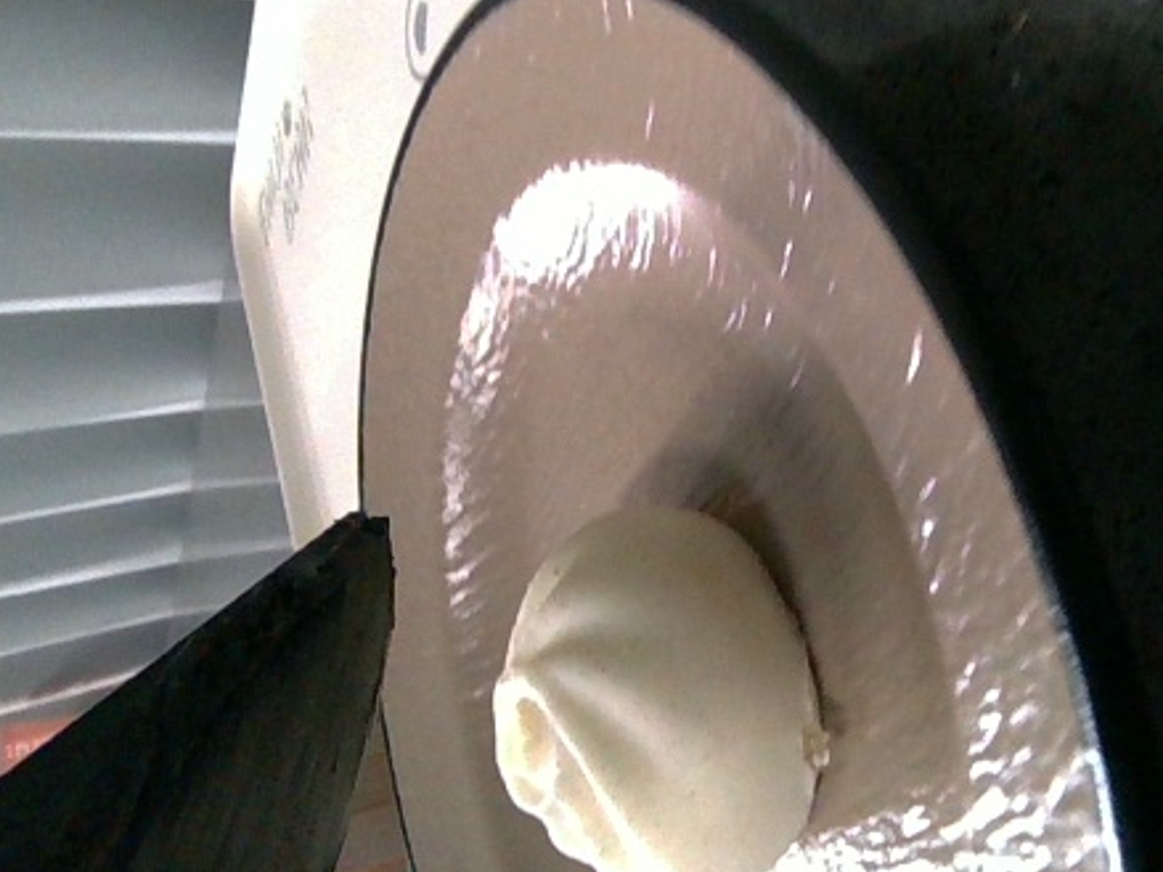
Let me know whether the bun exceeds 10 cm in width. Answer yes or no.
no

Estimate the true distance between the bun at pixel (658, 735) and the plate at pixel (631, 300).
about 7.6 cm

